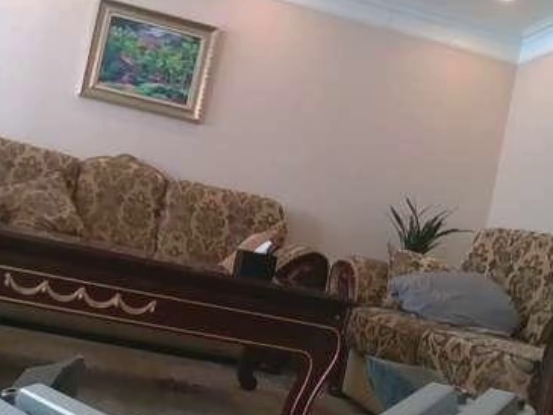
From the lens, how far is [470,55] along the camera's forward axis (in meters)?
4.474

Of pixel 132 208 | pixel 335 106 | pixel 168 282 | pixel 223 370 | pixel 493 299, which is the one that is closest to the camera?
pixel 168 282

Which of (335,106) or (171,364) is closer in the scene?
(171,364)

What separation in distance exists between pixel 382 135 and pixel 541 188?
1052mm

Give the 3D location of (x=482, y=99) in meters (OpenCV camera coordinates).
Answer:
(1.452, -0.770, 4.491)

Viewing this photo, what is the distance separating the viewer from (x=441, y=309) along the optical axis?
8.023ft

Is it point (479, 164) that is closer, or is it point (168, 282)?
point (168, 282)

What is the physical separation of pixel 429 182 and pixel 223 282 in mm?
2865

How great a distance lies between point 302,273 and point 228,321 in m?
1.297

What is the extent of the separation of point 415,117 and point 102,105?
216.3 centimetres

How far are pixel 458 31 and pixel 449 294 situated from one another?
2590mm

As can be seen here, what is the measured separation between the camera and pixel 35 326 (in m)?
2.747

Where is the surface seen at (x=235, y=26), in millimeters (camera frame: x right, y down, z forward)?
(-279, -1203, 3993)

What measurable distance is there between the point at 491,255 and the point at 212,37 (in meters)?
2.195

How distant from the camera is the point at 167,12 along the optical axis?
3.856 m

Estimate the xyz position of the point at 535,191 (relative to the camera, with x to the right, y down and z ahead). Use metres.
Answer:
(1.657, -0.098, 4.083)

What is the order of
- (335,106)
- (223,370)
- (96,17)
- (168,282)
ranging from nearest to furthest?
1. (168,282)
2. (223,370)
3. (96,17)
4. (335,106)

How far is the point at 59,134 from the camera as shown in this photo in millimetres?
3663

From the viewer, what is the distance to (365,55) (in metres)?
4.248

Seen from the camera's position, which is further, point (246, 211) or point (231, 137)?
point (231, 137)

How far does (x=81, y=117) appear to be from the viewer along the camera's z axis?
3.702 m

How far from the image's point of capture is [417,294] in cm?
247.7

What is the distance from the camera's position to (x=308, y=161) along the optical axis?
4.113 metres
